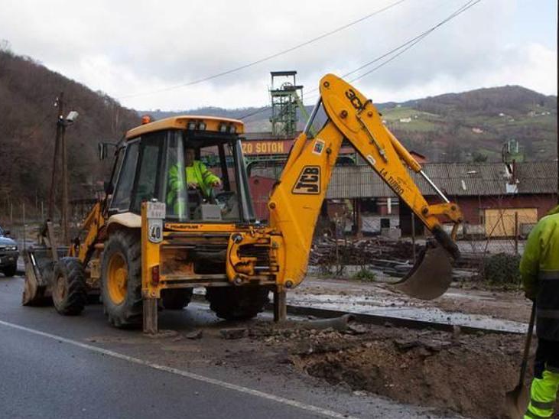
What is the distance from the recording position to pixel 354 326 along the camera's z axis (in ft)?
33.9

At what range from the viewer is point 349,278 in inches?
760

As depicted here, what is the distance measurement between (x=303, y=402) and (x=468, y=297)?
8399 millimetres

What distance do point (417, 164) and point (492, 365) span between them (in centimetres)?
268

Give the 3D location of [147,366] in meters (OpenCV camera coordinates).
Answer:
(-1.38, 1.65, 8.05)

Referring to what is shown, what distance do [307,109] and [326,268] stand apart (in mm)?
33412

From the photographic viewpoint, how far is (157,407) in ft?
21.0

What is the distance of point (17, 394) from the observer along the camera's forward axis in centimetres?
690

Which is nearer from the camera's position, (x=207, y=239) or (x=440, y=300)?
(x=207, y=239)

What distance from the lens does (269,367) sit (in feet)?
25.9

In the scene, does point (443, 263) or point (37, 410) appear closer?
point (37, 410)

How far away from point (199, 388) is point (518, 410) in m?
2.90

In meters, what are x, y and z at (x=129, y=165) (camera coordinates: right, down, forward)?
(-2.19, -0.64, 11.26)

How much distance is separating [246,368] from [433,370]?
190 cm

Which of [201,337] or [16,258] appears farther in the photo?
[16,258]

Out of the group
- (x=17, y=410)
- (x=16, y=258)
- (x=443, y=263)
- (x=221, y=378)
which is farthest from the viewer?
(x=16, y=258)

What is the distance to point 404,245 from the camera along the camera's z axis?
2560 centimetres

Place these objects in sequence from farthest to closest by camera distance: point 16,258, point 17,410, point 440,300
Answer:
point 16,258 → point 440,300 → point 17,410

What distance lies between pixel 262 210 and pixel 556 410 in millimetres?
30345

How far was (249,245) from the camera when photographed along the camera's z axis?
10.0 metres

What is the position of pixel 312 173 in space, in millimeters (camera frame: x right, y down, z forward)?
(429, -474, 9996)

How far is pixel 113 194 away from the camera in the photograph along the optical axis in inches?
456

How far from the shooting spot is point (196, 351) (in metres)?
8.94
